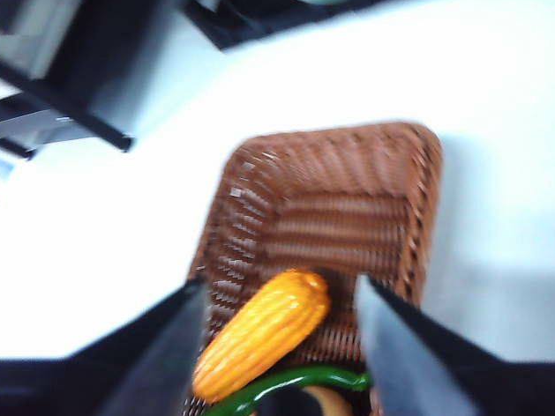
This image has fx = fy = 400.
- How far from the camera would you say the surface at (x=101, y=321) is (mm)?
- 480 millimeters
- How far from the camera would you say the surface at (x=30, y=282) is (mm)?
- 623 millimeters
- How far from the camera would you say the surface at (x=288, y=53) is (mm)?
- 487 millimeters
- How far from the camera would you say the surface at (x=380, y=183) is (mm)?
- 314 millimeters
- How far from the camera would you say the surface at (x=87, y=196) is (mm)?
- 629 millimeters
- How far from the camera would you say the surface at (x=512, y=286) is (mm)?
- 256 millimeters
